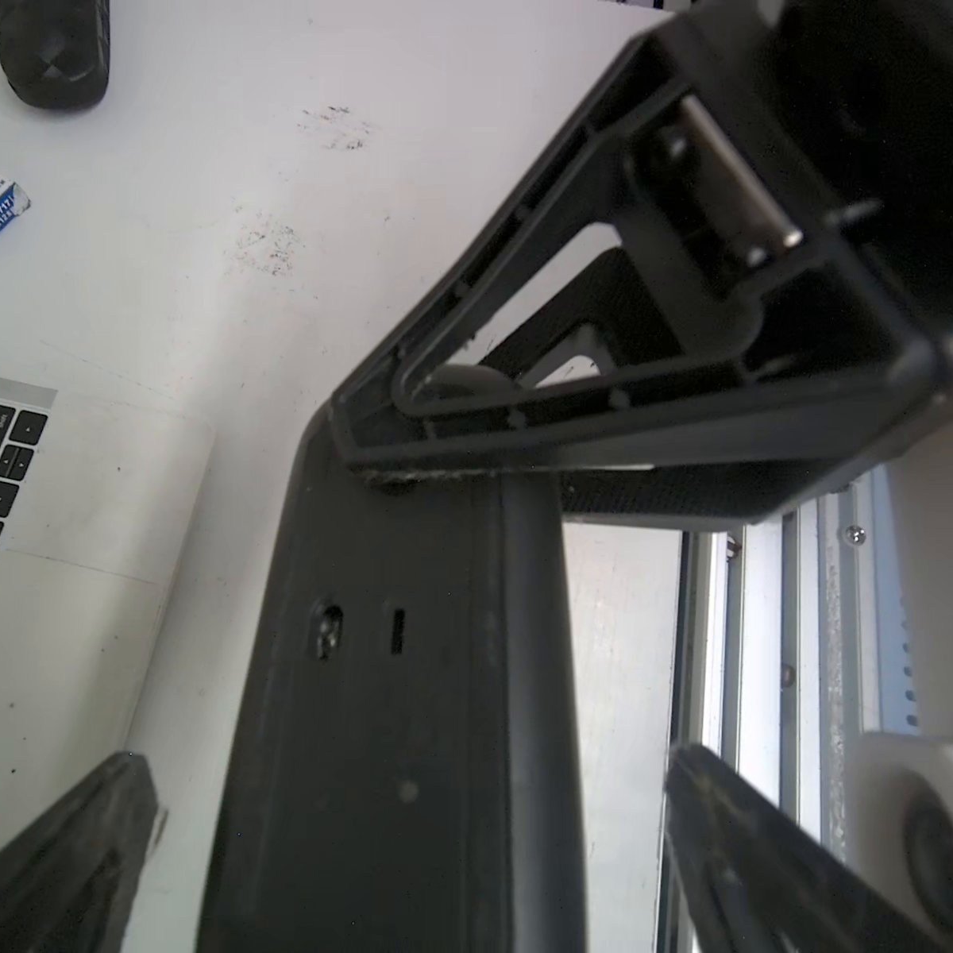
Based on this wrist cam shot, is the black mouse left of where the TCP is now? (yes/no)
Yes
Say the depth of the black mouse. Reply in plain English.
I'd say 33.2 cm.
